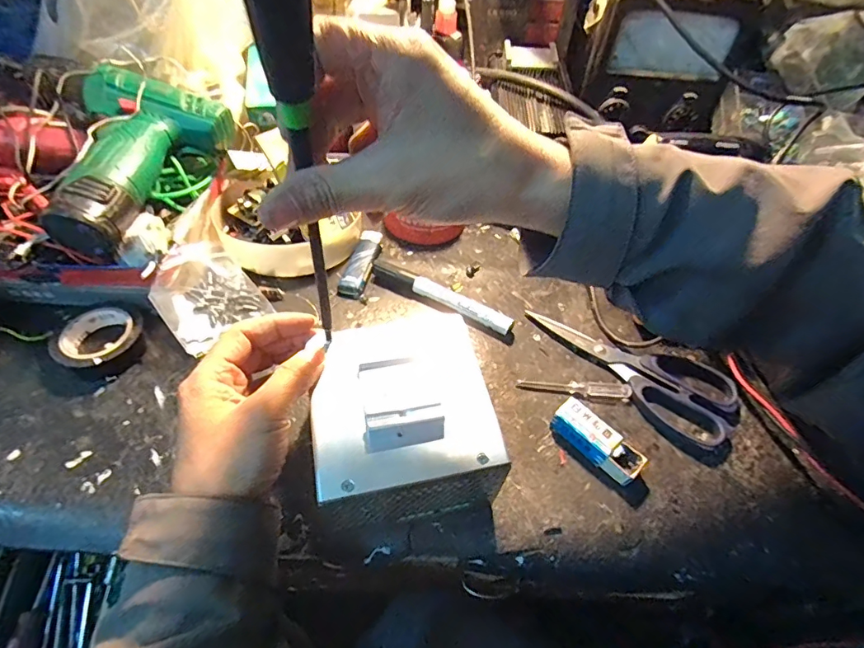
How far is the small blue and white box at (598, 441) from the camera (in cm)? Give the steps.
Edge pixels: (557, 409), (637, 477)
Actual size across the line of sight ≈ 7.8 cm
Size in pixels = √((637 - 557)² + (477 - 409)²) = 105 px
Focal length ≈ 470 px
Distance from the camera = focal length × actual size / size in pixels = 470 × 7.8 / 105 = 34.9 cm
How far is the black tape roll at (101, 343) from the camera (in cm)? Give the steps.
Edge pixels: (47, 345), (145, 345)
Actual size across the line of sight ≈ 7.6 cm
Size in pixels = 145 - 47 = 98 px
Distance from the camera = focal length × actual size / size in pixels = 470 × 7.6 / 98 = 36.4 cm
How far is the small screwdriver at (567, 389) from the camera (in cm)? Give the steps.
Edge pixels: (515, 384), (632, 393)
Actual size across the line of sight ≈ 9.5 cm
Size in pixels = √((632 - 515)² + (393 - 384)²) = 117 px
Distance from the camera = focal length × actual size / size in pixels = 470 × 9.5 / 117 = 38.2 cm
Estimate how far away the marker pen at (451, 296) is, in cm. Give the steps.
Edge pixels: (373, 264), (512, 329)
Actual size across the line of sight ≈ 13.9 cm
Size in pixels = √((512 - 373)² + (329 - 264)²) = 153 px
Distance from the camera = focal length × actual size / size in pixels = 470 × 13.9 / 153 = 42.7 cm
